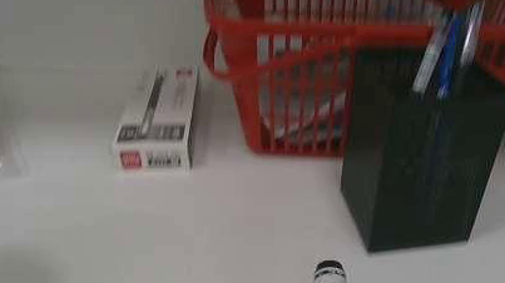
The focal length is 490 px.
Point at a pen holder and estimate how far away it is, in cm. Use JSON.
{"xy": [421, 152], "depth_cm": 27.3}
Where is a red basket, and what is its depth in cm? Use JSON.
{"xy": [268, 43], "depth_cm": 32.4}
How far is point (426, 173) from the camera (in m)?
0.283
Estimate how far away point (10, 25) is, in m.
0.482
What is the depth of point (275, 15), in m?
0.470
